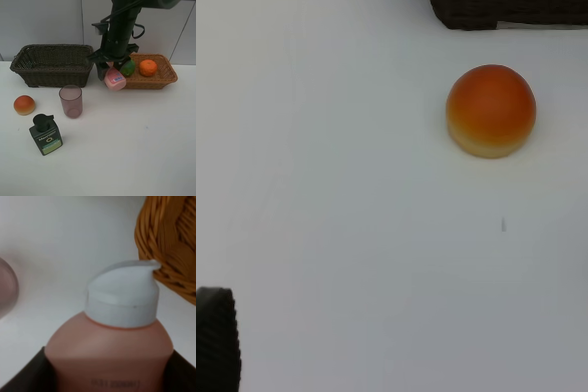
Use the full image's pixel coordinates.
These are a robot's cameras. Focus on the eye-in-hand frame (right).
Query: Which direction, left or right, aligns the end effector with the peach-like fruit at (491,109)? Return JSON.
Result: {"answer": "right"}
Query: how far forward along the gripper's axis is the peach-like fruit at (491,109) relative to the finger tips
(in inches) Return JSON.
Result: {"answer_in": 11.8}
